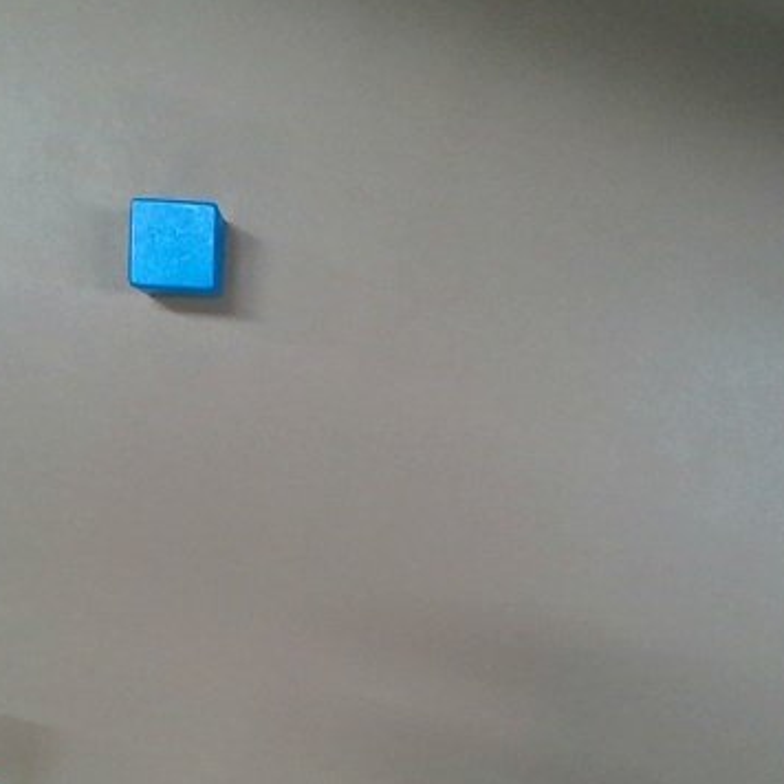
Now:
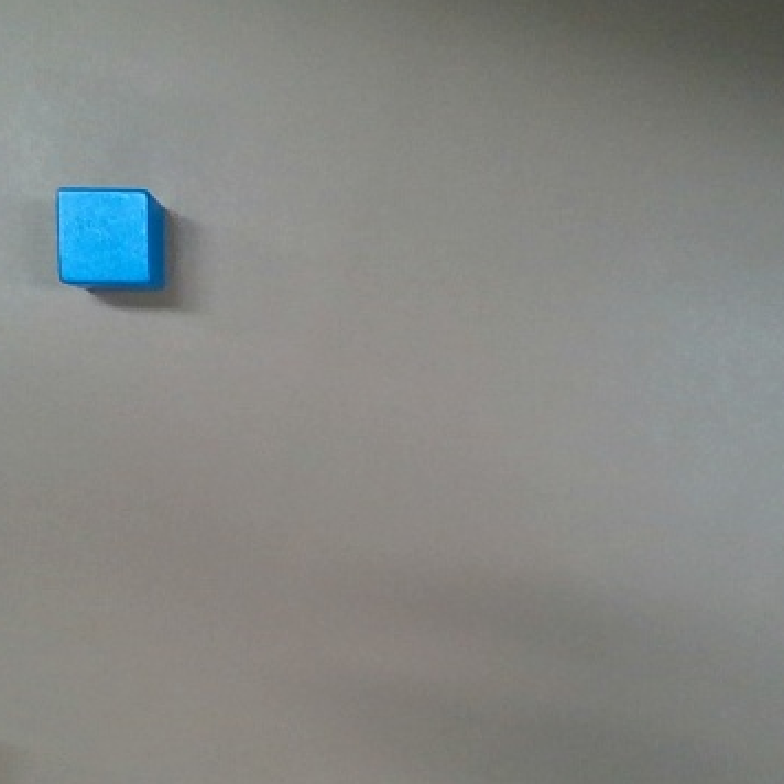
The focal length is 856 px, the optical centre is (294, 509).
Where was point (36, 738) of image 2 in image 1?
[75, 721]
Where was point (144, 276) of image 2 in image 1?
[208, 283]
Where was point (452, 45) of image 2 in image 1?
[502, 82]
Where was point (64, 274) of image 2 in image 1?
[134, 278]
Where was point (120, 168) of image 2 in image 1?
[186, 182]
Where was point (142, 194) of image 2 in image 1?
[211, 208]
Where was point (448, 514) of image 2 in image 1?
[479, 520]
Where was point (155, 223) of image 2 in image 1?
[219, 235]
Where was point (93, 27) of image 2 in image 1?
[168, 51]
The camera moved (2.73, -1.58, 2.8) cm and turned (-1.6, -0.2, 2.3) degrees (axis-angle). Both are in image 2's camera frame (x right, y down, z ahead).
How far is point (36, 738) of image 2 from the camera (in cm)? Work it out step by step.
Same point in image 1: (75, 721)
Lens distortion: small
With the camera's turn undone = (75, 721) rotated by (1.6, 0.2, -2.3) degrees = (88, 704)
Shift in x = 88 - 36 = 52 px
Pixels from centre = 88 - 294 = -206 px
Depth = (focal length * move right - pixels from centre * move ahead) / shift = (856 * 2.73 - (-206) * 2.8) / 52 = (2336.88 - (-576.8)) / 52 = 2913.68 / 52 = 56.0 cm
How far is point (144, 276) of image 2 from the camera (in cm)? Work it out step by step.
Same point in image 1: (208, 283)
Lens distortion: small
With the camera's turn undone = (208, 283) rotated by (1.6, 0.2, -2.3) degrees = (201, 261)
Shift in x = 201 - 144 = 57 px
Pixels from centre = 201 - 294 = -93 px
Depth = (focal length * move right - pixels from centre * move ahead) / shift = (856 * 2.73 - (-93) * 2.8) / 57 = (2336.88 - (-260.4)) / 57 = 2597.28 / 57 = 45.6 cm
